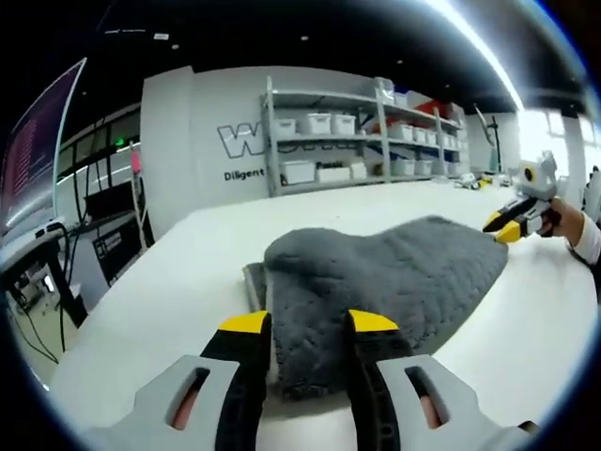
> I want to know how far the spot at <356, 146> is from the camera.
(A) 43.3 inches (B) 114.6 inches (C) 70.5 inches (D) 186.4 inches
(B) 114.6 inches
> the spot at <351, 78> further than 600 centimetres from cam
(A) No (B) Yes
(A) No
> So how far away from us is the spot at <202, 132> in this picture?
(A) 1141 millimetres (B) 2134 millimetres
(B) 2134 millimetres
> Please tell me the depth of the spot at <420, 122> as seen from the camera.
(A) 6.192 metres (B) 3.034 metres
(B) 3.034 metres
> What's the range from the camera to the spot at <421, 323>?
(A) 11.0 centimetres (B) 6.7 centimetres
(A) 11.0 centimetres
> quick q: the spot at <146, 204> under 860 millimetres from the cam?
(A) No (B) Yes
(A) No
